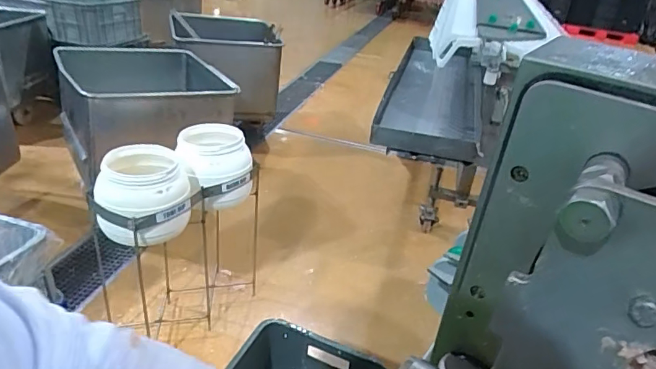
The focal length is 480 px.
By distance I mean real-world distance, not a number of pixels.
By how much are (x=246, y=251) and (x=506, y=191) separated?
171.3 centimetres

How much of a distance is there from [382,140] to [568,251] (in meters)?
1.50

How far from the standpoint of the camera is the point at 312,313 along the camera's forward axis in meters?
1.92

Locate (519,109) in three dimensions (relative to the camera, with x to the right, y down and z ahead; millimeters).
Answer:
(159, -62, 396)

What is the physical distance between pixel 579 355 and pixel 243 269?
1751 mm

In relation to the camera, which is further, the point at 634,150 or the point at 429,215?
the point at 429,215

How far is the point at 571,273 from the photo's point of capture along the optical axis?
0.34m

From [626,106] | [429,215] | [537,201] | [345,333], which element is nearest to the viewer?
[626,106]

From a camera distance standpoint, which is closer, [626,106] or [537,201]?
[626,106]

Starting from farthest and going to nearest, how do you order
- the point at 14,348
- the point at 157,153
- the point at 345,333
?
the point at 345,333
the point at 157,153
the point at 14,348

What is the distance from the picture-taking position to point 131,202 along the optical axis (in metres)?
1.33

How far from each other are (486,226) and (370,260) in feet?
5.94

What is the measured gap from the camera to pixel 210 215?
2166 millimetres

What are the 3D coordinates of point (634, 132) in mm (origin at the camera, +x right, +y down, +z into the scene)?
(229, -39, 356)

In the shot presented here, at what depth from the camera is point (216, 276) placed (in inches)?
78.01

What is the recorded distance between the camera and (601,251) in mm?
325

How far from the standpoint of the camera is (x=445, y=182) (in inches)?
98.83

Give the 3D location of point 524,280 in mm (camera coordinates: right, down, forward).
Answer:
(152, 74, 368)

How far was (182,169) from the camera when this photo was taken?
1.50 metres

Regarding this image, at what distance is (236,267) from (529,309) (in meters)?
1.74

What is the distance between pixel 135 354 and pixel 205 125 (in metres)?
1.43

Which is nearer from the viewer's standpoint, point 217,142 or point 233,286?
point 217,142

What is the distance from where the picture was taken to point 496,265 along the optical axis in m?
0.46
